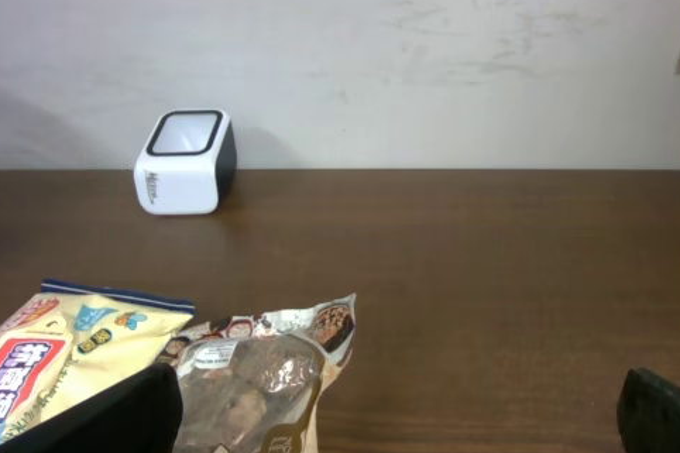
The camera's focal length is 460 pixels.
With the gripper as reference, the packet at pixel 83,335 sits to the left.
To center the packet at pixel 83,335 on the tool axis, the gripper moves 0.207 metres left and 0.121 metres down.
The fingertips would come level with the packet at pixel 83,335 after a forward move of 0.167 metres.
